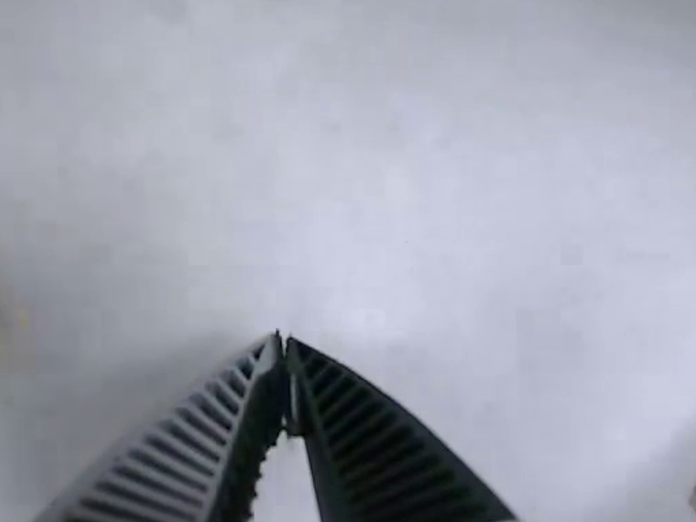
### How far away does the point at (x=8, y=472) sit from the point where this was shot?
~0.157m

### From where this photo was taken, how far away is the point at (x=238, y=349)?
~0.152m

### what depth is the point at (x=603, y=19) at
~0.129m

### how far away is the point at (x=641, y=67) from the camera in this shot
~0.136m

